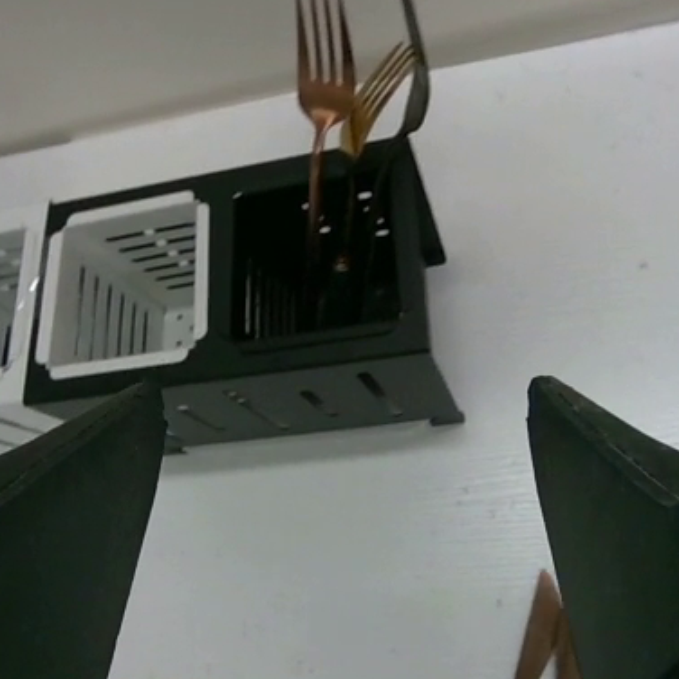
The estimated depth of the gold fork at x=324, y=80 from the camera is 311 mm.
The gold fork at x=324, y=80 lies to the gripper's left.
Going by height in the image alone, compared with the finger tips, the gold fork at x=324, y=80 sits higher.
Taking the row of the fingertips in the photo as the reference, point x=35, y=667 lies below it.
